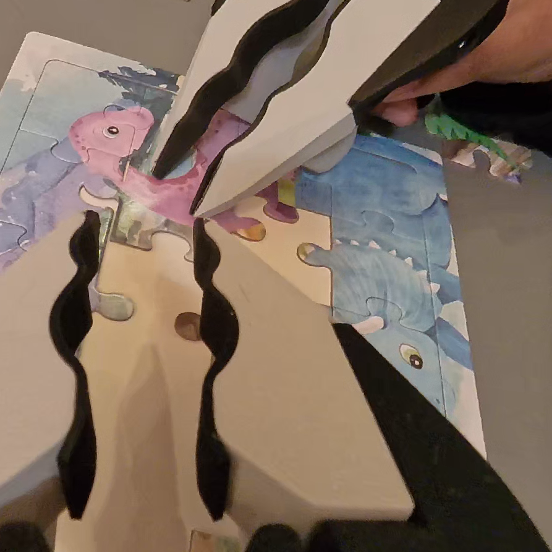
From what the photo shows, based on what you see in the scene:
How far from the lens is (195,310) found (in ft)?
0.613

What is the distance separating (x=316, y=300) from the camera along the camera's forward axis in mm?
212

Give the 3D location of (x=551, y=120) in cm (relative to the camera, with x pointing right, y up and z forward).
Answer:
(13.3, 8.0, 29.7)

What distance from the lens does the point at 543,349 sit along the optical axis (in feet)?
0.826

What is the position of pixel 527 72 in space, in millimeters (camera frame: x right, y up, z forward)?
(104, 90, 252)

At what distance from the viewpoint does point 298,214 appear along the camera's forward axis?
0.751ft

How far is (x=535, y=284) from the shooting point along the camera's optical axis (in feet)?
0.886

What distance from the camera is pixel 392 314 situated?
0.226m

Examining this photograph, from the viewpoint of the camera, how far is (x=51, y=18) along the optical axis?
0.735 ft

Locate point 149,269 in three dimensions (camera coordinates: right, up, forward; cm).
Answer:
(-5.0, 0.3, 18.6)

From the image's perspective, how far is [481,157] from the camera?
302 mm

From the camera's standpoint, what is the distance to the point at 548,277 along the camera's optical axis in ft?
0.905
